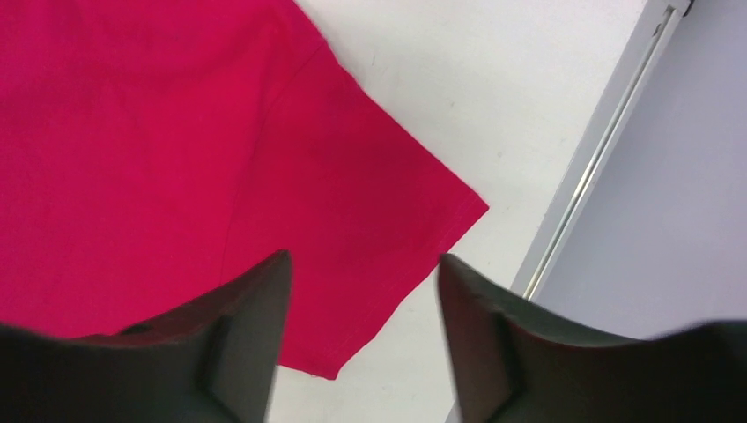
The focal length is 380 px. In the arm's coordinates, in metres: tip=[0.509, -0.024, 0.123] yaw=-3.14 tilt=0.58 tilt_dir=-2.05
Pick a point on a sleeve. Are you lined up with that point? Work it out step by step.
Sleeve: at (351, 200)
Going straight down, the gripper lands at: (316, 181)
Error right in the picture ≈ 0.023 m
Error up in the picture ≈ -0.015 m
Picture right, in the arm's axes = (cos(yaw), sin(yaw)) = (cos(-3.14), sin(-3.14)) = (-1.000, -0.002)
Picture up, in the arm's axes = (-sin(yaw), cos(yaw)) = (0.002, -1.000)
Move = error right * picture right + error up * picture up = 0.023 * (-1.000, -0.002) + (-0.015) * (0.002, -1.000) = (-0.023, 0.015) m
New position = tip + move = (0.509, -0.024) + (-0.023, 0.015) = (0.486, -0.009) m
Distance to move = sqrt((-0.023)^2 + 0.015^2) = 0.027 m
Lined up (within 0.02 m)? 0.027 >= 0.02, so no
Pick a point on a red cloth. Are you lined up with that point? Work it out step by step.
Red cloth: at (203, 152)
Going straight down, the gripper lands at: (316, 181)
Error right in the picture ≈ -0.064 m
Error up in the picture ≈ 0.023 m
Picture right, in the arm's axes = (cos(yaw), sin(yaw)) = (cos(-3.14), sin(-3.14)) = (-1.000, -0.002)
Picture up, in the arm's axes = (-sin(yaw), cos(yaw)) = (0.002, -1.000)
Move = error right * picture right + error up * picture up = -0.064 * (-1.000, -0.002) + 0.023 * (0.002, -1.000) = (0.064, -0.023) m
New position = tip + move = (0.509, -0.024) + (0.064, -0.023) = (0.573, -0.047) m
Distance to move = sqrt(0.064^2 + (-0.023)^2) = 0.068 m
Lined up (within 0.02 m)? 0.068 >= 0.02, so no
